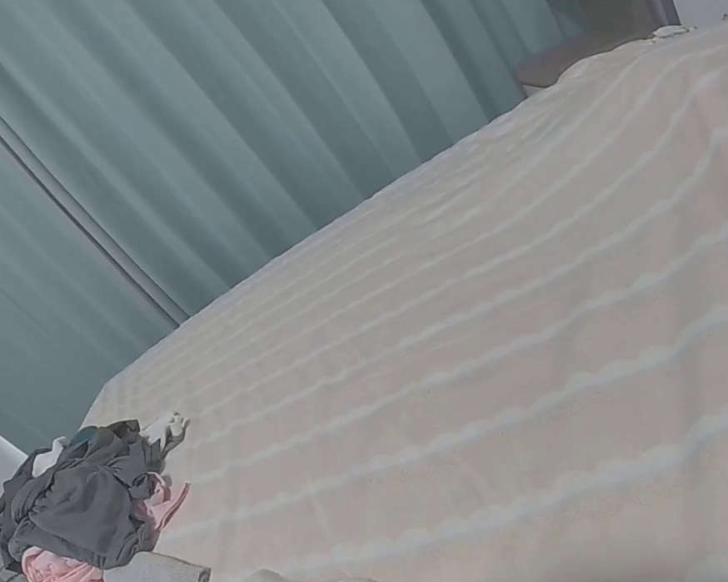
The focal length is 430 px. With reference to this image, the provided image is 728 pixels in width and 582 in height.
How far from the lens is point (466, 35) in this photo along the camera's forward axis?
3.942 ft

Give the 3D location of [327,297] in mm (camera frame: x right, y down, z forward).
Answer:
(-59, 10, 707)

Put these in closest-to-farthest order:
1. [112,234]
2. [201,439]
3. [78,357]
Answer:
[201,439]
[112,234]
[78,357]

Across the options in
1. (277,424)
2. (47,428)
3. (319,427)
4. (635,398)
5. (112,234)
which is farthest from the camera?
(47,428)

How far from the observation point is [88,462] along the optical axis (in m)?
0.552

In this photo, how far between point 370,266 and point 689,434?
1.789 feet

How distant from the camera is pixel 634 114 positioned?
45.9 cm

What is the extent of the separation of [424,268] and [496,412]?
0.296m

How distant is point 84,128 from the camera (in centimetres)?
124.5

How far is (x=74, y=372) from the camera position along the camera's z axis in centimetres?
172.7

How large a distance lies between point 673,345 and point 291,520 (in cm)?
34.1

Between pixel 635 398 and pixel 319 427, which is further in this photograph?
pixel 319 427

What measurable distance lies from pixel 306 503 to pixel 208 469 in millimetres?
221

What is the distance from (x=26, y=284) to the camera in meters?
1.501

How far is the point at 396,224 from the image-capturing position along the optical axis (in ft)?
2.599

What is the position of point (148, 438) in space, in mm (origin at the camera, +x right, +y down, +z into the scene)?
(-374, 237, 663)

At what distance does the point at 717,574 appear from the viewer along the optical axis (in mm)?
135

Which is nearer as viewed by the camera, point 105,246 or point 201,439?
point 201,439

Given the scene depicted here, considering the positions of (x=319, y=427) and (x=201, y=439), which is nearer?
(x=319, y=427)

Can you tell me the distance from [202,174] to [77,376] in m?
1.156

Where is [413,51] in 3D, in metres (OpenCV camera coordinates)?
(0.133, -0.679, 1.181)

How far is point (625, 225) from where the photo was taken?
385mm

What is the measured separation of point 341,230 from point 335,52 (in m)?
0.573
